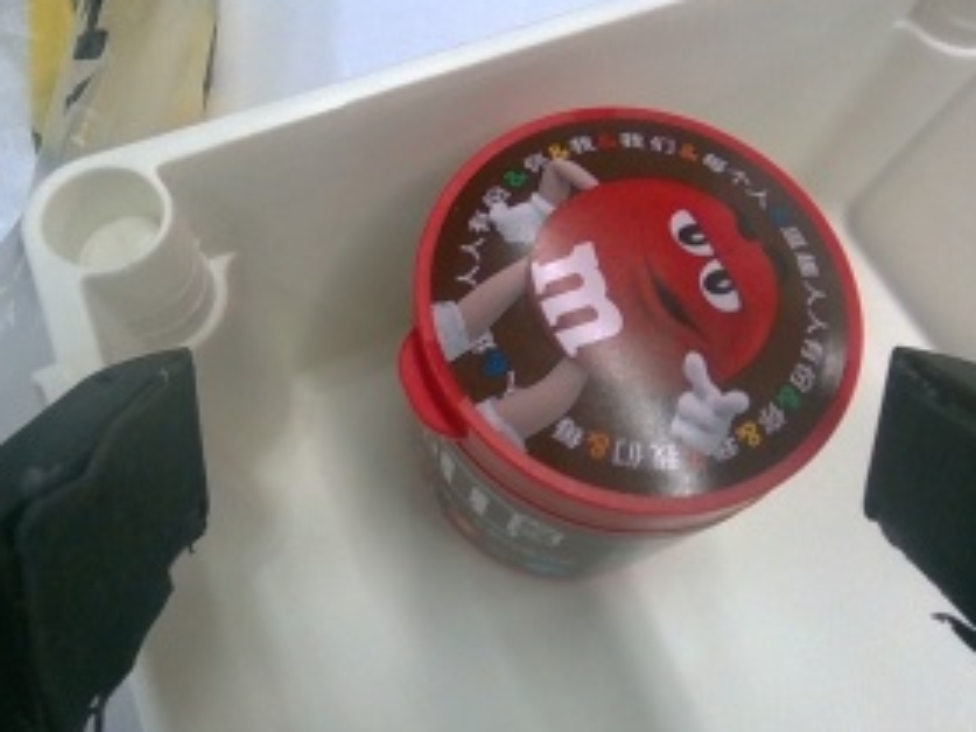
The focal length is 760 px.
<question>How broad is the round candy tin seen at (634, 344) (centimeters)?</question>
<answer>The round candy tin seen at (634, 344): about 6.7 cm.</answer>
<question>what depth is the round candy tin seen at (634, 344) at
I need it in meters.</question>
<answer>The depth is 0.102 m.</answer>
